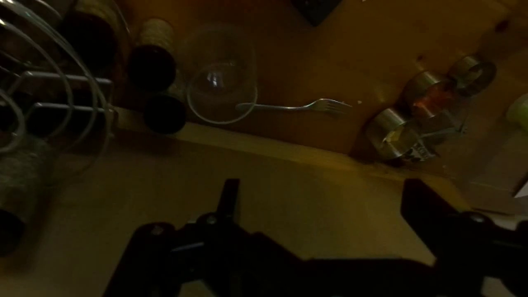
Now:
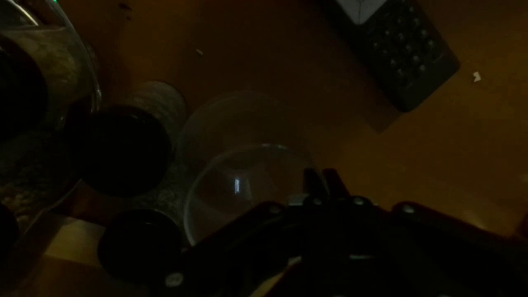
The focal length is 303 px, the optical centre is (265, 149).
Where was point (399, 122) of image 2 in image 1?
[314, 32]
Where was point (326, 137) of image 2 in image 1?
[267, 45]
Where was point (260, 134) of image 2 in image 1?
[223, 45]
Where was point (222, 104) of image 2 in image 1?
[197, 28]
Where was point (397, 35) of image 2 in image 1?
out of view
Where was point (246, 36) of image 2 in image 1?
out of view
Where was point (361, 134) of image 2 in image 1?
[290, 42]
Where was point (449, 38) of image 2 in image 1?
out of view
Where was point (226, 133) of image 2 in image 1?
[202, 47]
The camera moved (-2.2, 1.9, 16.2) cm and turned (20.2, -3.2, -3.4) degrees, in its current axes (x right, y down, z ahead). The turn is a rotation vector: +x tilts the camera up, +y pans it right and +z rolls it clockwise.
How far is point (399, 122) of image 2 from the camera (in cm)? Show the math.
In image 1: (314, 32)
Lens distortion: small
Corrected for the turn = (314, 32) rotated by (-20.2, 3.2, 3.4) degrees = (331, 147)
Disparity in x = 331 - 399 = -68 px
Pixels from centre = 331 - 265 = 66 px
Depth = (focal length * move right - pixels from centre * move ahead) / disparity = (303 * (-2.2) - 66 * 16.2) / (-68) = (-666.6 - 1069.2) / (-68) = -1735.8 / (-68) = 25.5 cm
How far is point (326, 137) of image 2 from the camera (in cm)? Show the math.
In image 1: (267, 45)
Lens distortion: small
Corrected for the turn = (267, 45) rotated by (-20.2, 3.2, 3.4) degrees = (286, 156)
Disparity in x = 286 - 326 = -40 px
Pixels from centre = 286 - 265 = 21 px
Depth = (focal length * move right - pixels from centre * move ahead) / disparity = (303 * (-2.2) - 21 * 16.2) / (-40) = (-666.6 - 340.2) / (-40) = -1006.8 / (-40) = 25.2 cm
